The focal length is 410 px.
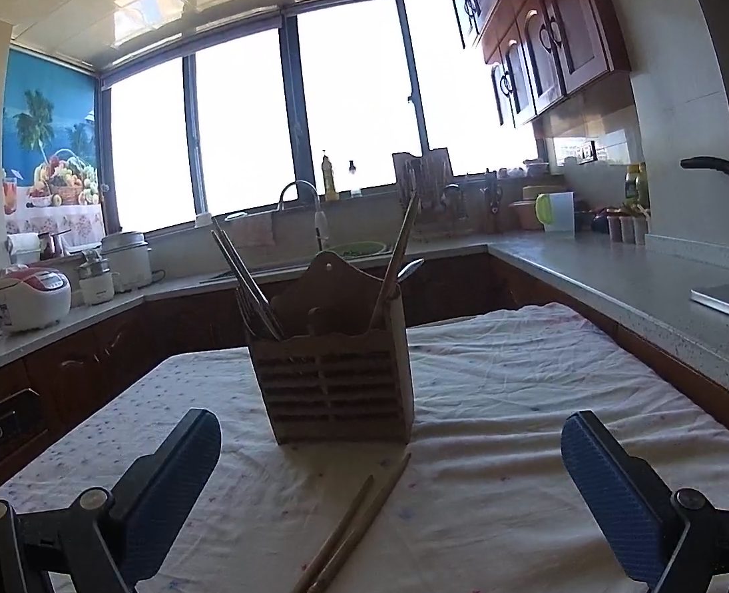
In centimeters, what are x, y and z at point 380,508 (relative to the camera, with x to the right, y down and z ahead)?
(1.0, 16.3, 28.6)

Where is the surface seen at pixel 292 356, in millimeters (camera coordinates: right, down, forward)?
(-68, 57, 383)

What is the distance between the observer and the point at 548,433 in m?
0.332

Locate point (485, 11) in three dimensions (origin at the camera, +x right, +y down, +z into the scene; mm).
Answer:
(463, -1129, 1287)

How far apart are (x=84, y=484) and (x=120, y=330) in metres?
1.266

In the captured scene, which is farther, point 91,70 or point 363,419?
point 91,70

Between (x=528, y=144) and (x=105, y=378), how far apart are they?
227.0 cm

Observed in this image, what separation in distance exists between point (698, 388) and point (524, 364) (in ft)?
0.755

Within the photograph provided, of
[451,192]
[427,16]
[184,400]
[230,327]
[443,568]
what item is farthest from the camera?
[427,16]

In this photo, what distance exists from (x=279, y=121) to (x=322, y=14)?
0.714 metres

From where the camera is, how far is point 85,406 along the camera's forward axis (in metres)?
1.137

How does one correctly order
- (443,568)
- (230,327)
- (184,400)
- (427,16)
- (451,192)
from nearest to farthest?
(443,568)
(184,400)
(230,327)
(451,192)
(427,16)

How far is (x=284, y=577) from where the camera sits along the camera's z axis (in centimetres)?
22.3

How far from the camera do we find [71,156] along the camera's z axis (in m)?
1.879

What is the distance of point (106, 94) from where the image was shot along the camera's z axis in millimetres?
2108

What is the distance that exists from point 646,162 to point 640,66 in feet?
0.784

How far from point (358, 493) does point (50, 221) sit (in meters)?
2.278

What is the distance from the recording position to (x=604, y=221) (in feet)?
4.071

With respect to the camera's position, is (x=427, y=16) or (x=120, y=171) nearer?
(x=427, y=16)

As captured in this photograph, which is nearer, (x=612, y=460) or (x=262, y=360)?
(x=612, y=460)

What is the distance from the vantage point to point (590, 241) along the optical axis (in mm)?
1116

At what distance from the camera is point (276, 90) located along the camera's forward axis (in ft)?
6.878

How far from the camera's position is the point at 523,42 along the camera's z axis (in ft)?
4.127
